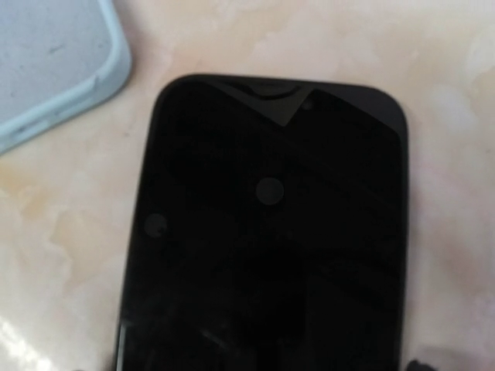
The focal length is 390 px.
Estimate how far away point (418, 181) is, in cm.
10.9
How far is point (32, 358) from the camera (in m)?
0.10
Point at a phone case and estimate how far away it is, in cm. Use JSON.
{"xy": [42, 106], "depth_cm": 10.9}
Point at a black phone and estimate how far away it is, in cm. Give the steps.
Position in the image: (268, 247)
Edge pixels: (134, 221), (406, 237)
Size in the image = √((406 − 134)² + (237 − 221)²) = 272 px
Actual size ≈ 7.3 cm
Depth = focal length × actual size / size in the image = 390 × 7.3 / 272 = 10.5 cm
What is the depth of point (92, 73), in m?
0.12
